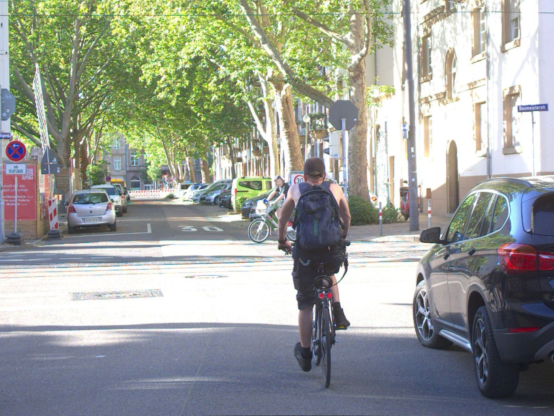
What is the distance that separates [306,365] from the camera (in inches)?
373

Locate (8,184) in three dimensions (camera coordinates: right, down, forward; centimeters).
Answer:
(-854, -75, 3785)

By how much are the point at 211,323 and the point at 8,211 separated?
2556 cm

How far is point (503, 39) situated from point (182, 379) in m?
30.2

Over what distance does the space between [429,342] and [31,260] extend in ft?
55.8

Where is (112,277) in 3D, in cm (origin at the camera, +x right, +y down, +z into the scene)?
(-288, 121, 2076)

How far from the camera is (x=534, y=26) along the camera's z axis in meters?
34.9

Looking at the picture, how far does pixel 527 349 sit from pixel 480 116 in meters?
33.3

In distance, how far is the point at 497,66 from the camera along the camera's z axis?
38.8 meters

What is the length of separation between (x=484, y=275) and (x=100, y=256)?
2019 centimetres

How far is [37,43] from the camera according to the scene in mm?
77149

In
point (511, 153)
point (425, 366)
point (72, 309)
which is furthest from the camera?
point (511, 153)

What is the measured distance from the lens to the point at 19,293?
18359 millimetres

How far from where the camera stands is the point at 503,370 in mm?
8469

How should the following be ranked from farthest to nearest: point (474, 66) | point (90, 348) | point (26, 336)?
point (474, 66), point (26, 336), point (90, 348)

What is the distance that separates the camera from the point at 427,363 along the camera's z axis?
10.8 m

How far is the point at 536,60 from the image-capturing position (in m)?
34.8

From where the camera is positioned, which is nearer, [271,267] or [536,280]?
[536,280]

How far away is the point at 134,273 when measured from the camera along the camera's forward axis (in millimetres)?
21816

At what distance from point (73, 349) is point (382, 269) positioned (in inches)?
414

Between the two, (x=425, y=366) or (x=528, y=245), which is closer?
(x=528, y=245)

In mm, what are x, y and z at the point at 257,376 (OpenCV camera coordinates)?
(-160, 1377, 9783)

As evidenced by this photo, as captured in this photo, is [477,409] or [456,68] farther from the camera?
[456,68]
